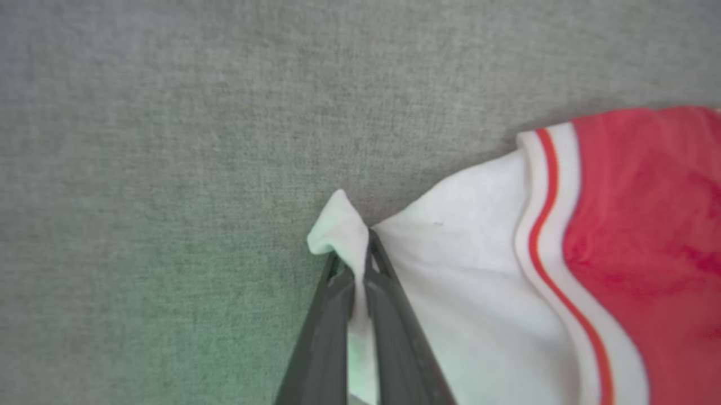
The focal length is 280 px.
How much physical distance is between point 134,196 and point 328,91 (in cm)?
6.6

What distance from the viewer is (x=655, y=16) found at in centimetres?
8.8

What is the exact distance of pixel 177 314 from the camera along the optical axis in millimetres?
90

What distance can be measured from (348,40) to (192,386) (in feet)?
0.422

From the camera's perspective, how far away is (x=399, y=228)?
0.087 m

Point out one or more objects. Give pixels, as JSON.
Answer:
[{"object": "garment", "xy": [461, 253]}]

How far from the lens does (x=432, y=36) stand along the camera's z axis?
8.1 centimetres

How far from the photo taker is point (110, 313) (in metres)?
0.087

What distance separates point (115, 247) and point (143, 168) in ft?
0.090

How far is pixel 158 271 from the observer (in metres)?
0.086

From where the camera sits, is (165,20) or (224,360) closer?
(165,20)

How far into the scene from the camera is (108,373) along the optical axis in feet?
0.295

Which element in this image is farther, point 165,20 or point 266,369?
point 266,369

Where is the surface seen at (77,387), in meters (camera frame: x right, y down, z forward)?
(-0.099, 0.068, 0.089)

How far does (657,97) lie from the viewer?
92 mm

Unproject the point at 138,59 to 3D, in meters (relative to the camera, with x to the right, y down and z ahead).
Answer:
(-0.062, -0.037, 0.074)

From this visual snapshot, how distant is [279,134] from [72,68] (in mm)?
60
